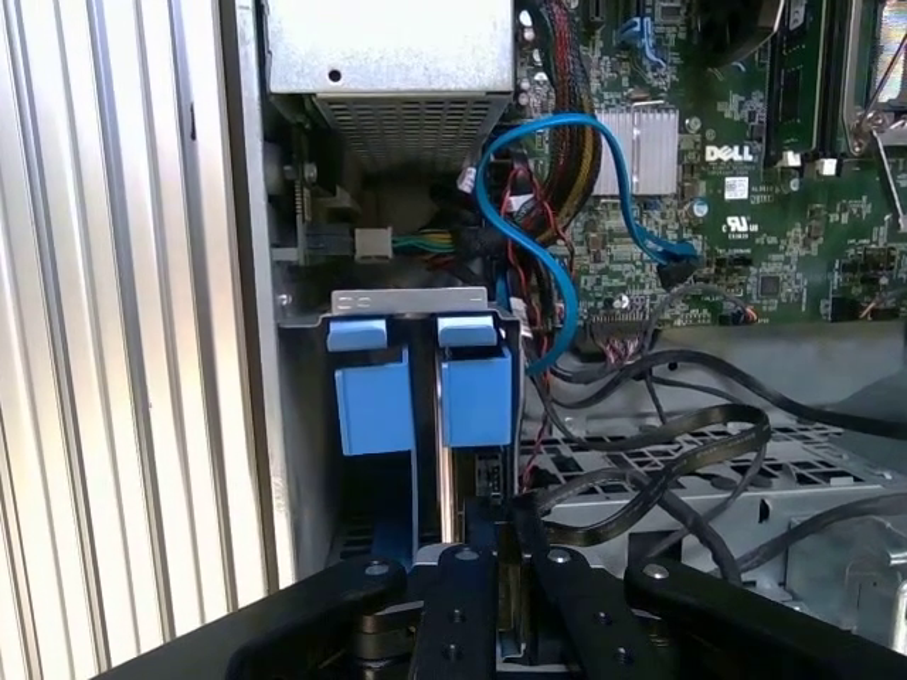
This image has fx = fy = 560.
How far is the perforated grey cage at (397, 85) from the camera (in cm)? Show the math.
Real size ≈ 6.1 cm
Endpoints: (268, 85), (512, 85)
Apparent size = 512 - 268 = 244 px
Depth = focal length × real size / apparent size = 560 × 6.1 / 244 = 14.0 cm
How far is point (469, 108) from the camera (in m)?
0.16
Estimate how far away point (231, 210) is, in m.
0.30
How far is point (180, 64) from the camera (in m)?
0.29
